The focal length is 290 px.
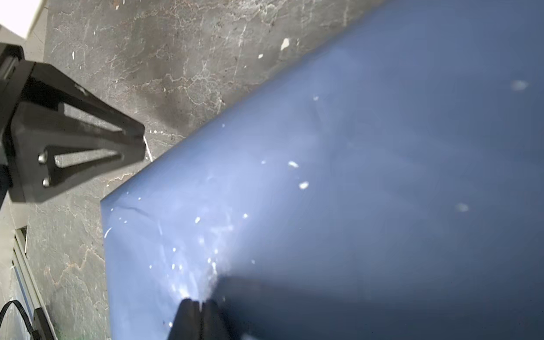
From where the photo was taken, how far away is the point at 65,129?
152 millimetres

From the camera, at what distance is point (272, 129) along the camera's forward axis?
7.9 cm

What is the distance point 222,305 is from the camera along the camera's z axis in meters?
0.088

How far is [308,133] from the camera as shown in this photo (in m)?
0.074

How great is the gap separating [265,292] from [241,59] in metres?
0.136

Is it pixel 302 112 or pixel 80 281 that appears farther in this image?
pixel 80 281

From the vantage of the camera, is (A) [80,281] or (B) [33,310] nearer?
(A) [80,281]

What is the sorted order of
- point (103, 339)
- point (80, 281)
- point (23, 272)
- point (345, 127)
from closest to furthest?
1. point (345, 127)
2. point (103, 339)
3. point (80, 281)
4. point (23, 272)

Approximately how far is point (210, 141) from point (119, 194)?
2.43 inches

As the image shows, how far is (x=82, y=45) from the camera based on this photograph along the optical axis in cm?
31.9

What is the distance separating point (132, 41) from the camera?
0.816 ft

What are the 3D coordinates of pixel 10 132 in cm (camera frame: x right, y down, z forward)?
(-13.8, -1.8, 12.8)

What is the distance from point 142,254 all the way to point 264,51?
0.396 ft

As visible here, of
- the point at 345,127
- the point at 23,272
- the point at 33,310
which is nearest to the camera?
the point at 345,127

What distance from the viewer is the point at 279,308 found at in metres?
0.078

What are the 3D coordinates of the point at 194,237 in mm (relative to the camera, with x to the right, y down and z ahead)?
(-25, 20, 93)

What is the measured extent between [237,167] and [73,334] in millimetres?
407

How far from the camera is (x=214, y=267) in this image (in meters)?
0.089

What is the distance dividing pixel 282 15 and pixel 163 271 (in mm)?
136

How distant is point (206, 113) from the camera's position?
0.196m

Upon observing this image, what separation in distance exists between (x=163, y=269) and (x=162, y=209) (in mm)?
20

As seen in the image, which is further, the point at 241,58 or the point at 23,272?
the point at 23,272

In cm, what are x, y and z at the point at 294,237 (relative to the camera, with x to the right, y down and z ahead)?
(0.4, 1.5, 7.6)
